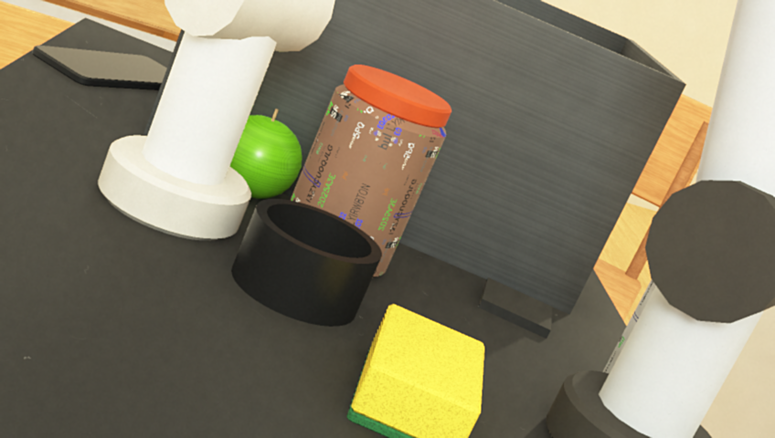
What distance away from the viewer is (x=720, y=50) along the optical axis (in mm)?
5343

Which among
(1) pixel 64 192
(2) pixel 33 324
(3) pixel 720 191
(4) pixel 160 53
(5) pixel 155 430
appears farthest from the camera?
(4) pixel 160 53

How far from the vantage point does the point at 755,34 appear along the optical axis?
2.052 ft

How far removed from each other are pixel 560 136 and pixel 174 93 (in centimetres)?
33.1

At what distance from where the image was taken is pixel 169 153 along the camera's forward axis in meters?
0.76

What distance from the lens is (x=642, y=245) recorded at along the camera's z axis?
2.29 m

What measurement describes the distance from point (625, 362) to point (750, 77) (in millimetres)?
190

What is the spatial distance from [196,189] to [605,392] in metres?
0.31

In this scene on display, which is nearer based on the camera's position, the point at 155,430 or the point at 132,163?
the point at 155,430

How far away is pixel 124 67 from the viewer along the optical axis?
3.533 feet

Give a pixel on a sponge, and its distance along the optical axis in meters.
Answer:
(419, 380), 0.605 meters

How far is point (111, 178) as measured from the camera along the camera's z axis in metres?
0.76

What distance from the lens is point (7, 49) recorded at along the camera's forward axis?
2.32 m

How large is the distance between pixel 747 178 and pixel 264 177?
0.38m

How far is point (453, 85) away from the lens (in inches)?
35.47

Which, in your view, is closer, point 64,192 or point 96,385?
point 96,385

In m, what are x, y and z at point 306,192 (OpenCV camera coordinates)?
(-0.060, -0.020, 0.803)

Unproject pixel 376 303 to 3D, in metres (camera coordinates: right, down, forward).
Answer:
(-0.008, 0.061, 0.790)
